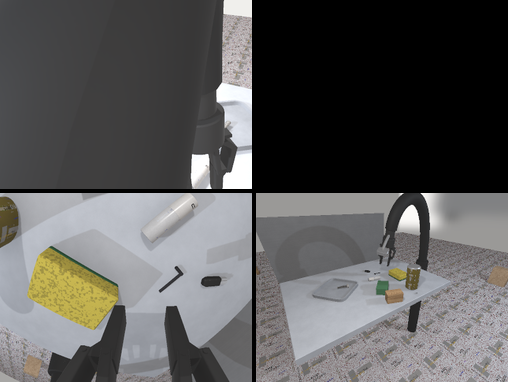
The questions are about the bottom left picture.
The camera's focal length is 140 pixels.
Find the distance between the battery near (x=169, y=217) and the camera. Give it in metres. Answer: roughly 0.130m
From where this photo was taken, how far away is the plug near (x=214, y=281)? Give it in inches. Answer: roughly 7.5in
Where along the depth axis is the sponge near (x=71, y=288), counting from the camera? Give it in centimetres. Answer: roughly 15.6cm
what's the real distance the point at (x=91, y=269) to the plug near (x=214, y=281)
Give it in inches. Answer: roughly 7.0in
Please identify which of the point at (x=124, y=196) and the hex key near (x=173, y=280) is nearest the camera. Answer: the point at (x=124, y=196)
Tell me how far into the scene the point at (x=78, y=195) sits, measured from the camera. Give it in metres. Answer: roughly 0.130m
